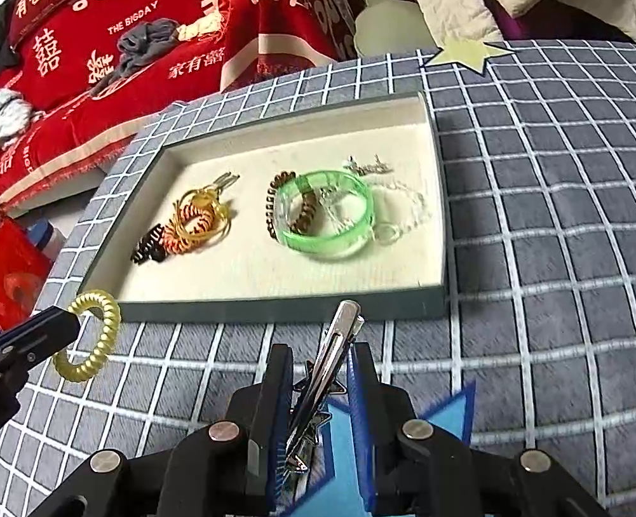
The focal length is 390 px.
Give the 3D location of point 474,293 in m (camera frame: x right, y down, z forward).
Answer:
(0.095, 0.021, 0.224)

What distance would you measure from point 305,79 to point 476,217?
1.071 feet

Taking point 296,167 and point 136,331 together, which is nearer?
point 136,331

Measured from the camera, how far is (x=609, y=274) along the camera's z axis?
0.20 meters

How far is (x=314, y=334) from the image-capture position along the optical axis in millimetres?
241

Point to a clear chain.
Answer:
(417, 200)

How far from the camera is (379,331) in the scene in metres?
0.23

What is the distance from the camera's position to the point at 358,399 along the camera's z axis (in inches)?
3.62

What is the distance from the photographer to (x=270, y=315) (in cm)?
24.3

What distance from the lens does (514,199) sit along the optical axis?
10.08 inches

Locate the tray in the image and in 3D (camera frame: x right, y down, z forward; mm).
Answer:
(302,311), at (-9, 32, 232)

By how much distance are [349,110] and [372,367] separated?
0.30m

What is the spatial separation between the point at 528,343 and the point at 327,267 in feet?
0.46

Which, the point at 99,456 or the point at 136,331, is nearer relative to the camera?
the point at 99,456

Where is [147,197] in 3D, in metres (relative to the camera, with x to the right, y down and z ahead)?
(-0.181, -0.065, 0.383)

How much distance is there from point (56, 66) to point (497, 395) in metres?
2.31

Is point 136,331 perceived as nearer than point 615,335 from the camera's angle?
No

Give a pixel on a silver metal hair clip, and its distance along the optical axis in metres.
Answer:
(331, 359), 0.121 metres

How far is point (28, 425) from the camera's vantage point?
26.1cm

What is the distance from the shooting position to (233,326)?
10.41 inches
